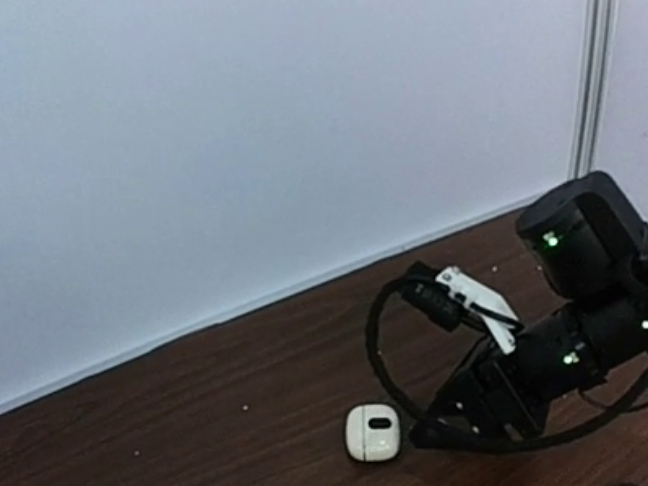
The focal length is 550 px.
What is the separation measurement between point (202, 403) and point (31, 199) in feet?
0.846

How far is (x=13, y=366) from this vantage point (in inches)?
20.86

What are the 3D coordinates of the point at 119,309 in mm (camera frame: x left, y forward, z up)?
(226, 570, -69)

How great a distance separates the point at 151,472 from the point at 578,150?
2.559 ft

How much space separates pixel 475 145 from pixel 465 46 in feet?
0.468

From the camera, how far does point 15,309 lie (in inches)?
20.08

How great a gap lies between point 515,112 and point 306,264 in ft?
1.205

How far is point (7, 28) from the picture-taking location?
40.6cm

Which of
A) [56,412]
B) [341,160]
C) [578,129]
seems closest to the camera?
[56,412]

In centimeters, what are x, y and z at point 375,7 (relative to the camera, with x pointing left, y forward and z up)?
(-5.2, 56.8, 26.2)

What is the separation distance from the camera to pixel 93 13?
0.440 m

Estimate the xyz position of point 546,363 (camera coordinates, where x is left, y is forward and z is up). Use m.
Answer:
(-0.148, 0.337, -0.079)

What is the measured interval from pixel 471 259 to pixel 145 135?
41.4 cm

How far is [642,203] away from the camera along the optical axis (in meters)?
0.763

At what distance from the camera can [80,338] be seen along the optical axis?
560 millimetres

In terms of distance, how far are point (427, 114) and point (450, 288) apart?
348mm

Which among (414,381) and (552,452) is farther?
(414,381)

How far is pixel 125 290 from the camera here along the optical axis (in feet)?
1.858

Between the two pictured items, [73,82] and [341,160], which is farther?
[341,160]

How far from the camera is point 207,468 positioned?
17.14 inches

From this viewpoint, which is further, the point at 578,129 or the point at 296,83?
the point at 578,129

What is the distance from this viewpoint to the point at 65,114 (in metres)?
0.465

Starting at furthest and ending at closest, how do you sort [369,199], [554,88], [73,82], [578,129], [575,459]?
[578,129] > [554,88] > [369,199] > [73,82] > [575,459]
